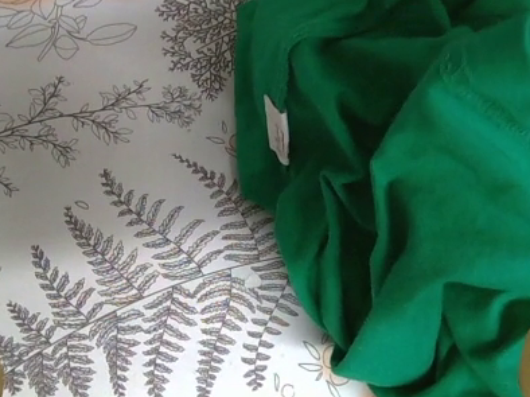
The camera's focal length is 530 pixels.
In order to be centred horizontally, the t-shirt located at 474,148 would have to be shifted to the left.
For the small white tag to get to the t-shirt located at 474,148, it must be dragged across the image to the right.
